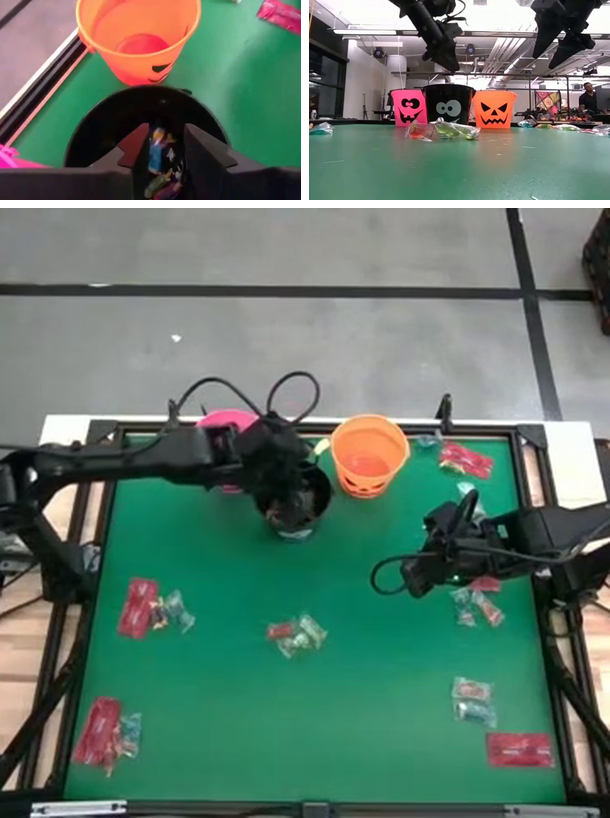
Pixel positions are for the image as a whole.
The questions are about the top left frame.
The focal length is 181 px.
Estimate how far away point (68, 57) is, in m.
0.309
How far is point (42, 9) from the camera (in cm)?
147.6
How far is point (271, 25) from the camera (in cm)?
34.9
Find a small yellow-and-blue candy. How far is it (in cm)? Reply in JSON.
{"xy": [157, 145], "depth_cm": 25.7}
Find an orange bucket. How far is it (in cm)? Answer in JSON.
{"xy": [140, 45], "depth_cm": 32.2}
